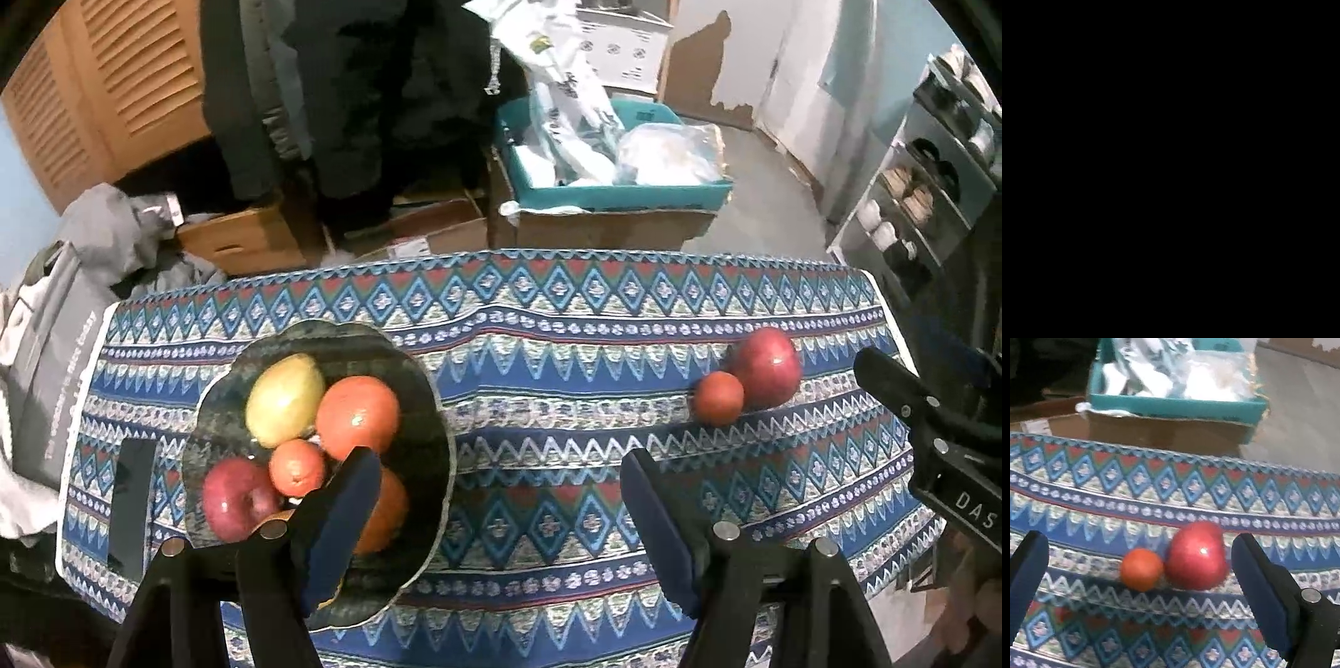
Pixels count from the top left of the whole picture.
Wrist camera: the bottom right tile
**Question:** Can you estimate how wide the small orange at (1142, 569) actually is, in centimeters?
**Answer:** Roughly 4.5 centimeters

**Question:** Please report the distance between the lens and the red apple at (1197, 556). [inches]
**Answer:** Roughly 9.9 inches

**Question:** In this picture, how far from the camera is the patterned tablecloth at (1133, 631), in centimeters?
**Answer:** Roughly 25.7 centimeters

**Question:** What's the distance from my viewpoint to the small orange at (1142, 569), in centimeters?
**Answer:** Roughly 26.4 centimeters

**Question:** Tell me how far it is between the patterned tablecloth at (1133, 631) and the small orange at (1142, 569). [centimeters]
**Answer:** Roughly 7.0 centimeters

